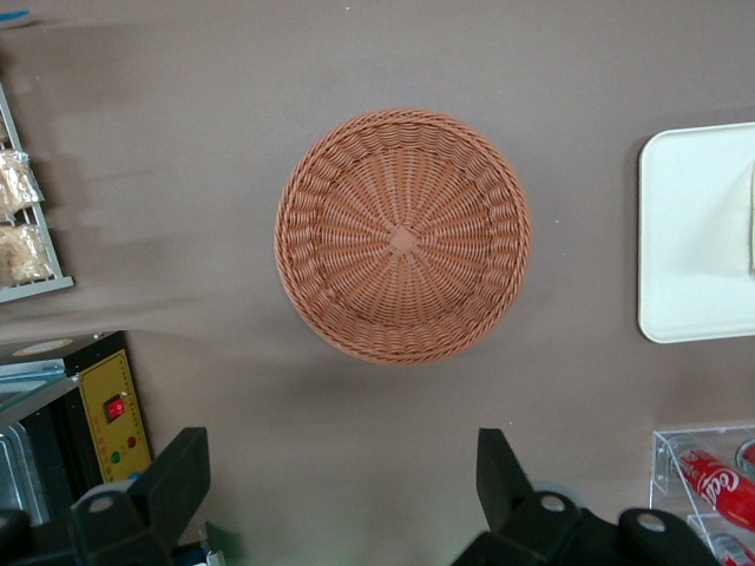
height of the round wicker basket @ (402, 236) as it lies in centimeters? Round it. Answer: ~6 cm
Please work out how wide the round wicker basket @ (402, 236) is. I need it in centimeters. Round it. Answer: ~29 cm
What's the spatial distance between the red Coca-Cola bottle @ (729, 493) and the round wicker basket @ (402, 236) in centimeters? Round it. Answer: ~48 cm
